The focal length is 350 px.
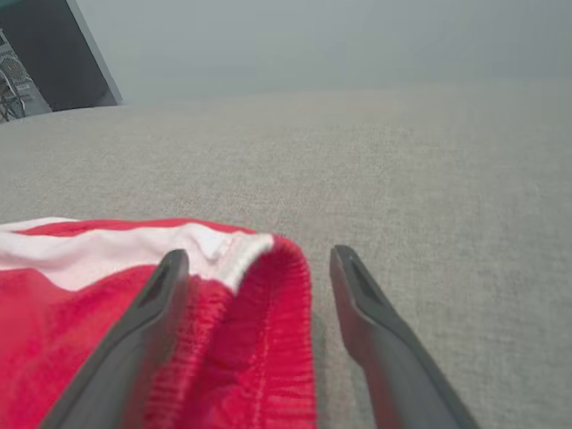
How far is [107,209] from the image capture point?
227mm

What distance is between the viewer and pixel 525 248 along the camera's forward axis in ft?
0.47

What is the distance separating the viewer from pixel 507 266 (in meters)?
0.14

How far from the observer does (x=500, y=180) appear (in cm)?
17.5

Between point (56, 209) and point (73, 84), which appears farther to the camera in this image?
point (73, 84)

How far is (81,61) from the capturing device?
131.2 centimetres

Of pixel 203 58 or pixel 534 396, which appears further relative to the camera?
pixel 203 58

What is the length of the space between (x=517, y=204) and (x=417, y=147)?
0.07m

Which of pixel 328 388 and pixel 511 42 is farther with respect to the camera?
pixel 511 42

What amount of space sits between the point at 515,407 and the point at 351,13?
569mm

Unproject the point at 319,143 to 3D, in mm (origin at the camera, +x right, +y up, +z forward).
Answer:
(21, 46, 236)

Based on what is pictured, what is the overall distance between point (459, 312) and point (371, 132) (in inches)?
5.42

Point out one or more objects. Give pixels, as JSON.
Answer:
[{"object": "elastic waistband", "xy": [262, 341]}]

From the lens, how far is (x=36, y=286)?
14.6cm

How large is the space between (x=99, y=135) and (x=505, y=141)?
0.34m

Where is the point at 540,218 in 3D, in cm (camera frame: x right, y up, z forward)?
(10.5, -0.2, 15.4)

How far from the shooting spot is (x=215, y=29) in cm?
61.6

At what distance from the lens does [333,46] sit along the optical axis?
58.6cm
